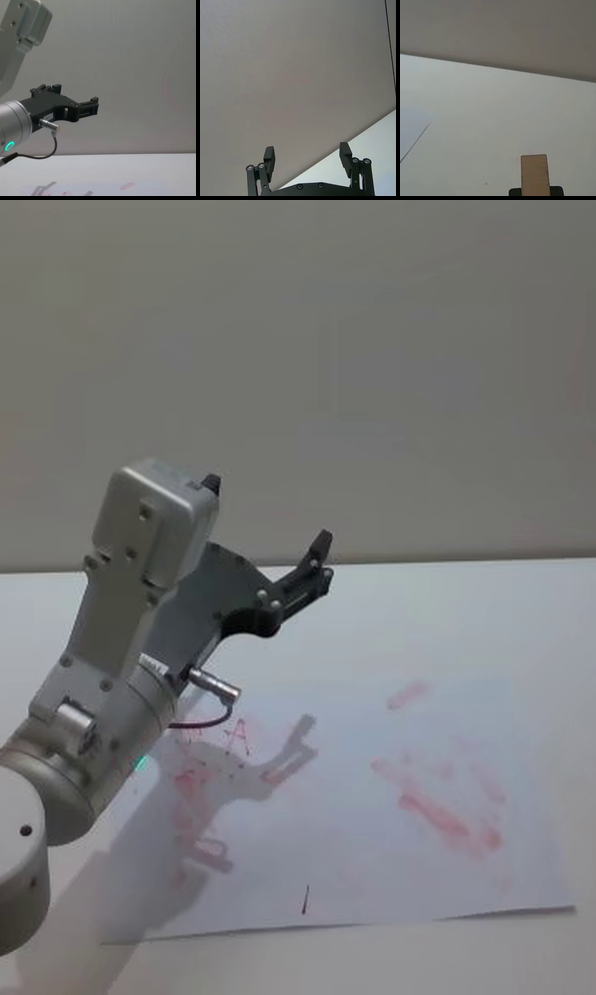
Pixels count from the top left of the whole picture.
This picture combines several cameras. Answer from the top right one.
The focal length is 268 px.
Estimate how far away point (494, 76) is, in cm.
41.9
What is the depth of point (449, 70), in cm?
43.1
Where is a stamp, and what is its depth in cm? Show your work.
Position in the image: (535, 191)
Endpoints: (522, 195), (549, 194)
Size in the image = sqrt((549 - 522)**2 + (195 - 194)**2) = 27 px
Physical size ~ 1.7 cm
Depth = focal length * physical size / size in the image = 268 * 1.7 / 27 = 16.9 cm
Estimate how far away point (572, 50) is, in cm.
41.5
